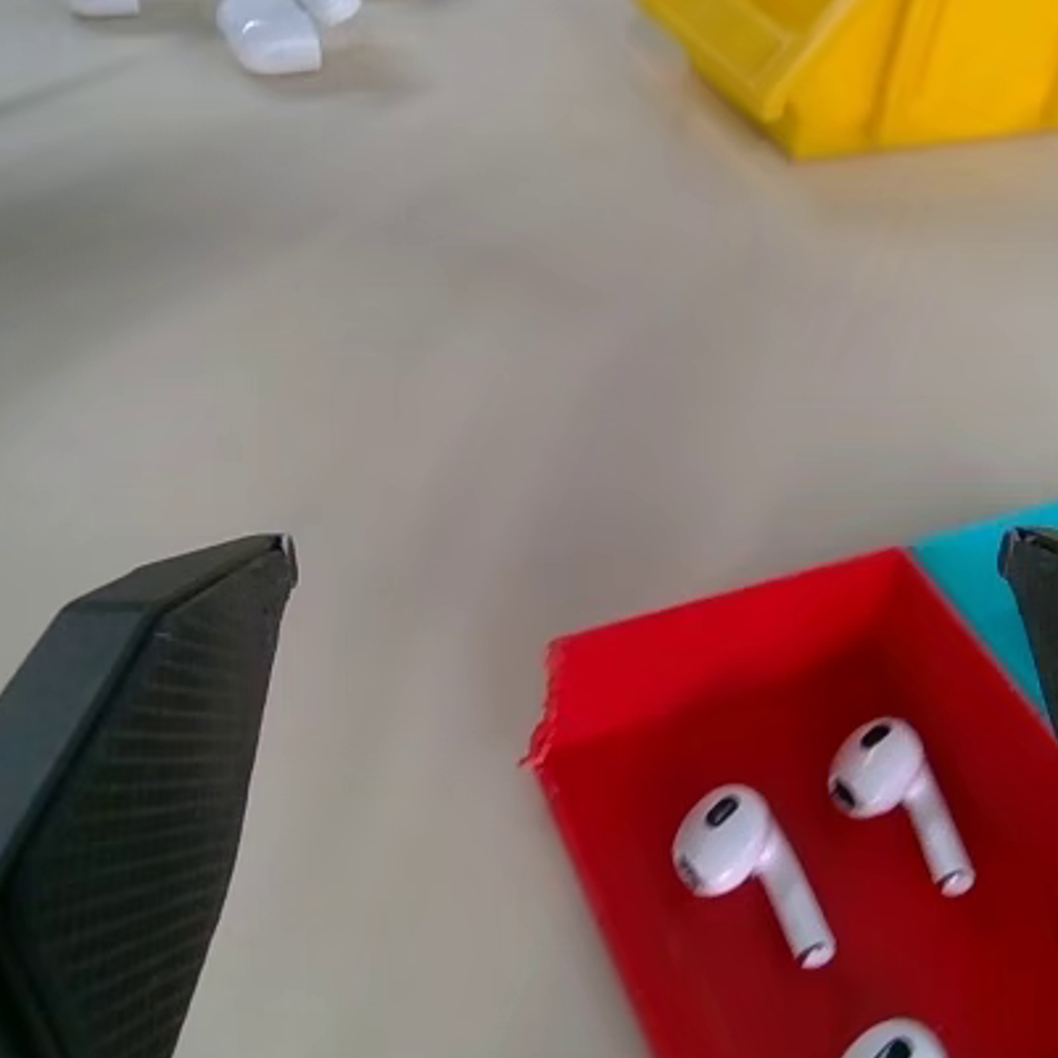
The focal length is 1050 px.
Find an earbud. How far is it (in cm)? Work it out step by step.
Location: (877, 774)
Edge pixels: (848, 740), (969, 861)
Span in the image = sqrt((969 - 848)**2 + (861 - 740)**2) = 171 px
Physical span ~ 3.1 cm
Distance from the camera = focal length * physical span / span in the image = 1050 * 3.1 / 171 = 19.0 cm
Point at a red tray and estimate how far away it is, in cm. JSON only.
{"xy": [742, 687], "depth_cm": 21.7}
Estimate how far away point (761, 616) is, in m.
0.204
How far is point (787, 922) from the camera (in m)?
0.184
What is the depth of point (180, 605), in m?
0.077
